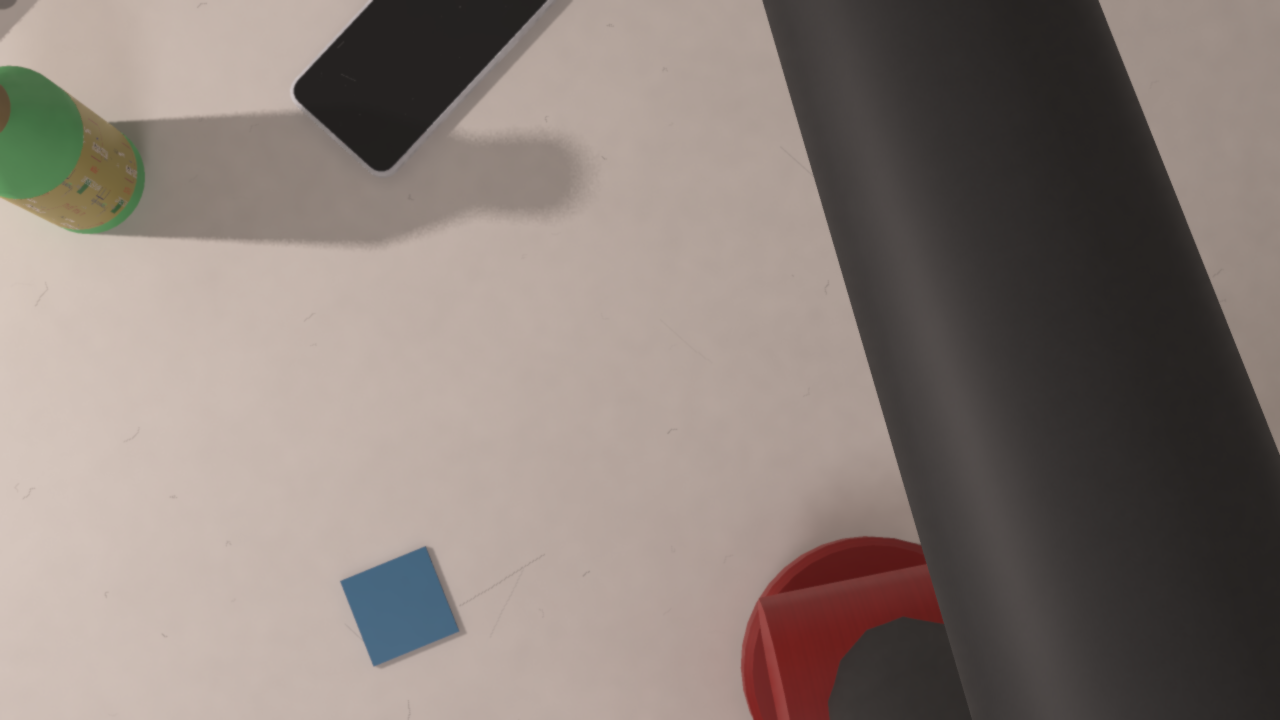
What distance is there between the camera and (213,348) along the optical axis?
92.0 cm

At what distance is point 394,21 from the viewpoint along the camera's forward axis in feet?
3.039

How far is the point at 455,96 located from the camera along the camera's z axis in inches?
36.34

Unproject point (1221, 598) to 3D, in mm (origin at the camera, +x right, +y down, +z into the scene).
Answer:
(105, 43, 328)

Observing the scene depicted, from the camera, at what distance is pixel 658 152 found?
92.9 centimetres

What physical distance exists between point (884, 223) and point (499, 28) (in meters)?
0.572

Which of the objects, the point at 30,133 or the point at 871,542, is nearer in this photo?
the point at 30,133

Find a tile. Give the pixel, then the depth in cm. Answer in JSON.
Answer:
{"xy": [399, 606], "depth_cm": 90.6}

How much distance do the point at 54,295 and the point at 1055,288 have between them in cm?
68.0

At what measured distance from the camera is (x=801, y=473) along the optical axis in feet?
3.001

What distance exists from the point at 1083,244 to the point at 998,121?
0.033 m

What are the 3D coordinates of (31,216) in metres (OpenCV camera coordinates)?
(-0.310, -0.073, 0.926)

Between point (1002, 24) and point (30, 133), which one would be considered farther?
point (30, 133)

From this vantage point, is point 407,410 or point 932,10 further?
point 407,410

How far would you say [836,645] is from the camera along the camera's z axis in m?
0.764

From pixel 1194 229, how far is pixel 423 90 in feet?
1.308

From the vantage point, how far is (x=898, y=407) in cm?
38.0

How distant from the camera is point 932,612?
0.768 metres
